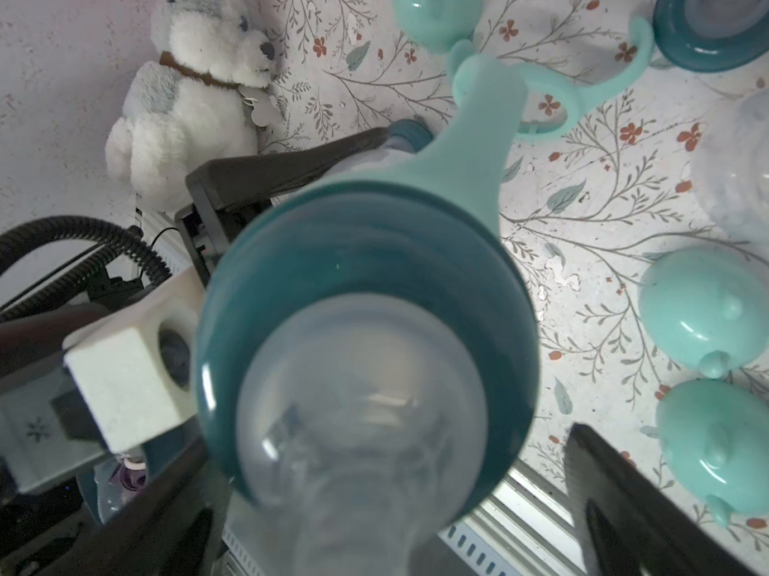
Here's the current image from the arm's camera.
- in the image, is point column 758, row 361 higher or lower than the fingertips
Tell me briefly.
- In the image, point column 758, row 361 appears higher than the fingertips.
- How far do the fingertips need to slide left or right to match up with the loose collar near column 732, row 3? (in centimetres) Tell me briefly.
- It's 17.8 centimetres right.
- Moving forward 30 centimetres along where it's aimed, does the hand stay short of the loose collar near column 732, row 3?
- Nope
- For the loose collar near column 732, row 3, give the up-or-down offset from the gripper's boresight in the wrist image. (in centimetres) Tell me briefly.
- Looks like 10.2 centimetres up.
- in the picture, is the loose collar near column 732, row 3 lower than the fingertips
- Nope.
